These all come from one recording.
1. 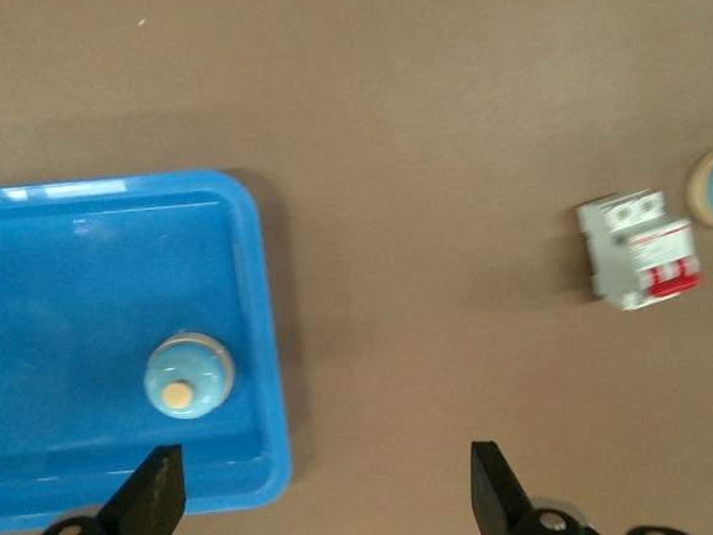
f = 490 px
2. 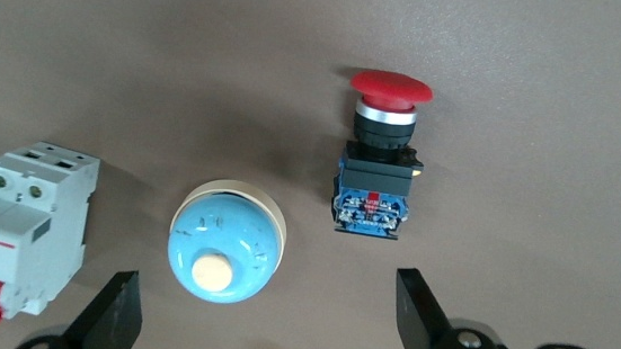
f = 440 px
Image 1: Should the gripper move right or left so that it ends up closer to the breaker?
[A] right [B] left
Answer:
[A] right
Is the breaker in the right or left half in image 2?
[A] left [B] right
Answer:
[A] left
